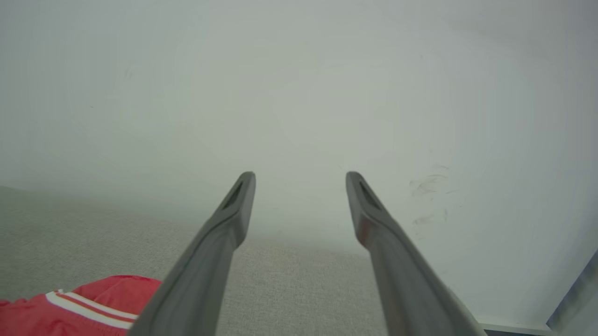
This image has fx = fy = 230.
Q: How far does the camera sit from the spot at [539, 93]?
A: The spot at [539, 93] sits 460 mm from the camera.
Q: Give me the range from the camera to the spot at [272, 27].
A: The spot at [272, 27] appears at a camera distance of 460 mm.
Q: Tell me whether the spot at [501, 291] is closer to the camera than the spot at [423, 16]. True or false?
A: False.
Q: distance camera the spot at [227, 114]
A: The spot at [227, 114] sits 516 mm from the camera.
Q: Depth estimate for the spot at [256, 85], please.
A: The z-distance from the camera to the spot at [256, 85] is 495 mm.
Q: Please report the distance between the lens and the spot at [185, 120].
A: The photo places the spot at [185, 120] at a depth of 526 mm.
